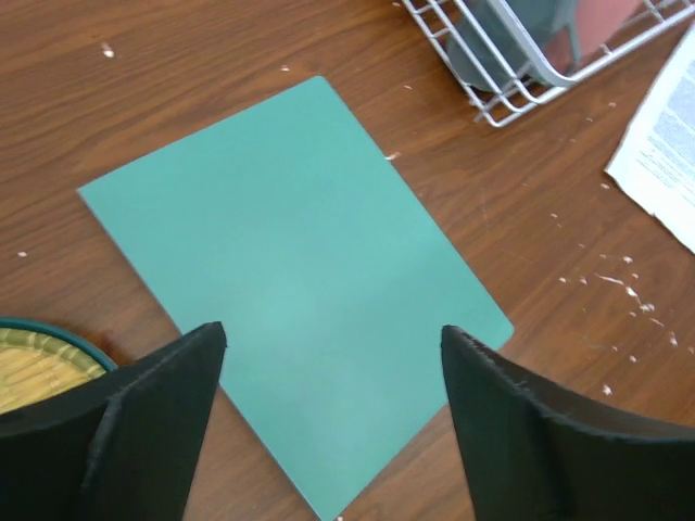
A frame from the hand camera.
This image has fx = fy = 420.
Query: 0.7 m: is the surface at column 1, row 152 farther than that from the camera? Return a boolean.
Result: False
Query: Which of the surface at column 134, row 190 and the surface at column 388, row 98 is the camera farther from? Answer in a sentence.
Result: Of the surface at column 134, row 190 and the surface at column 388, row 98, the more distant from the viewpoint is the surface at column 388, row 98.
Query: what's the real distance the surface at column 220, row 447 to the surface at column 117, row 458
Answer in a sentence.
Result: The direct distance between the surface at column 220, row 447 and the surface at column 117, row 458 works out to 0.262 m.
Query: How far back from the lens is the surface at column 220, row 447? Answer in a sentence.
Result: From where the picture was taken, the surface at column 220, row 447 is about 0.316 m away.
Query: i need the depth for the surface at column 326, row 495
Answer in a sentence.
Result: The surface at column 326, row 495 sits 0.327 m from the camera.
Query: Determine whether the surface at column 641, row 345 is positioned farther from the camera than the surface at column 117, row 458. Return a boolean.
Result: True
